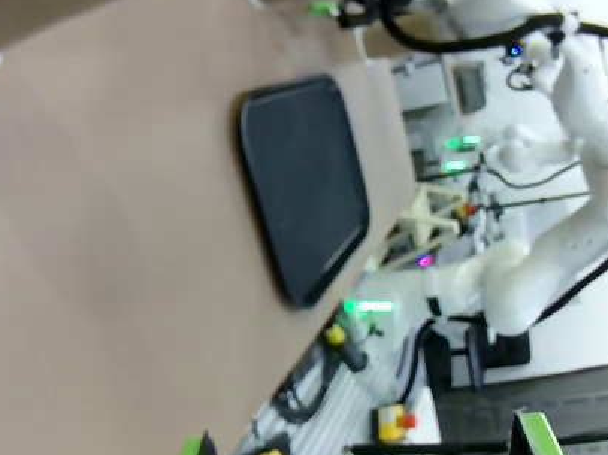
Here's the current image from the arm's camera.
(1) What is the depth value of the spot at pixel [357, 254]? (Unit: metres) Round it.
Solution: 0.85 metres
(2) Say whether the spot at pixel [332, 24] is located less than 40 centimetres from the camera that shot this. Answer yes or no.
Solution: no
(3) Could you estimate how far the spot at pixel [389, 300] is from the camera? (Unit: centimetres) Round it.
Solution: 115 centimetres
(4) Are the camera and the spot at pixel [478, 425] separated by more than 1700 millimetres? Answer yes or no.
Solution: yes
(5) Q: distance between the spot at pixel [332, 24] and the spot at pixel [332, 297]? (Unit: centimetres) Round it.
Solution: 47 centimetres
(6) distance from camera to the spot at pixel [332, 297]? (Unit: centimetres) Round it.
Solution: 74 centimetres
